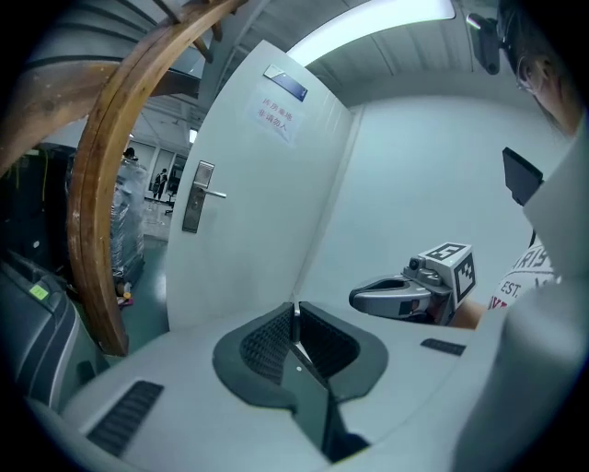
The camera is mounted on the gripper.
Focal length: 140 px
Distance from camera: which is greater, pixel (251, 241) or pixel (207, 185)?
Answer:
pixel (251, 241)
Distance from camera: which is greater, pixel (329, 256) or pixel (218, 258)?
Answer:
pixel (329, 256)
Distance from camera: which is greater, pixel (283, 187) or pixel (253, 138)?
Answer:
pixel (283, 187)
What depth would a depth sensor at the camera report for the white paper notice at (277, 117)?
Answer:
~63.6 cm
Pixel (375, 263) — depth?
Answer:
~73.8 cm
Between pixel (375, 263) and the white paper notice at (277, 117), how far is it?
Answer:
~100.2 cm
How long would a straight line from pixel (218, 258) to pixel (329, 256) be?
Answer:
~70.2 cm
